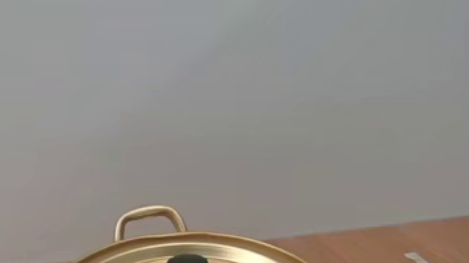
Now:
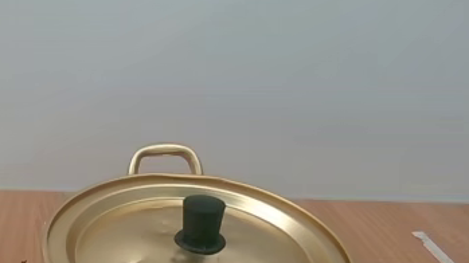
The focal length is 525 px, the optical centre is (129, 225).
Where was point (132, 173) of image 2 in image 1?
[118, 240]
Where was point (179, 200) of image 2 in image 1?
[165, 260]
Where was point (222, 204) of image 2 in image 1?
[205, 261]
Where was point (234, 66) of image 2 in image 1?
[204, 121]
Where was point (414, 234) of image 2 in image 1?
[407, 256]
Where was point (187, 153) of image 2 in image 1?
[169, 212]
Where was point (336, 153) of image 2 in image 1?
[317, 188]
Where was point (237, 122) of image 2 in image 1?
[215, 173]
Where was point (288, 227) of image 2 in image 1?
out of view
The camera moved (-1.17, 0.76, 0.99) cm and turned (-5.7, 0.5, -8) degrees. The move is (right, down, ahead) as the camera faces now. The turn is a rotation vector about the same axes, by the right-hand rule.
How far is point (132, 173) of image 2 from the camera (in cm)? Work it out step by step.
Match in image 1: (118, 240)
Lens distortion: small
Without the rotation = (118, 240) rotated by (5.7, -0.5, 8) degrees = (115, 186)
Parallax in x = 115 - 132 = -17 px
Pixels from centre = 115 - 129 = -14 px
Depth = (focal length * move right - pixels from centre * move ahead) / parallax = (525 * (-1.17) - (-14) * 0.99) / (-17) = (-614.25 - (-13.86)) / (-17) = -600.39 / (-17) = 35.3 cm
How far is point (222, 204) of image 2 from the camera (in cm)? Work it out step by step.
Match in image 1: (205, 261)
Lens distortion: small
Without the rotation = (205, 261) rotated by (5.7, -0.5, 8) degrees = (198, 219)
Parallax in x = 198 - 222 = -24 px
Pixels from centre = 198 - 129 = 69 px
Depth = (focal length * move right - pixels from centre * move ahead) / parallax = (525 * (-1.17) - 69 * 0.99) / (-24) = (-614.25 - 68.31) / (-24) = -682.56 / (-24) = 28.4 cm
